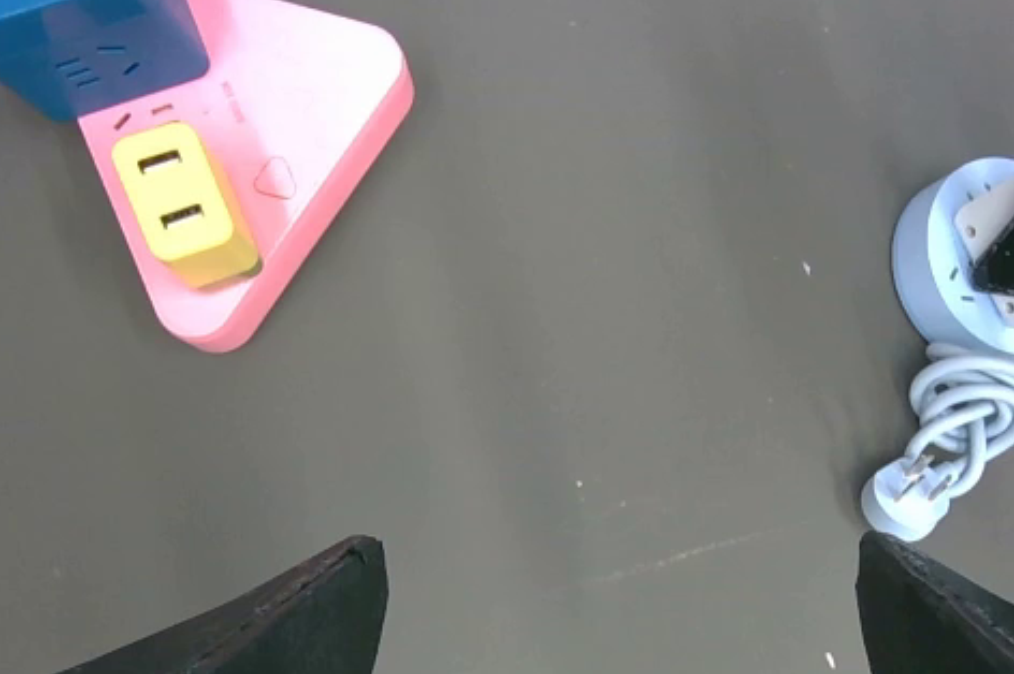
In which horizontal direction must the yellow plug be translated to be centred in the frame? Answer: right
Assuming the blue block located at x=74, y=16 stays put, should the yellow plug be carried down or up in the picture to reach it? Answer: up
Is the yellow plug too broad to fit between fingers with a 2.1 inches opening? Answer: no
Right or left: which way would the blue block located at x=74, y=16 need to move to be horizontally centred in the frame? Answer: right
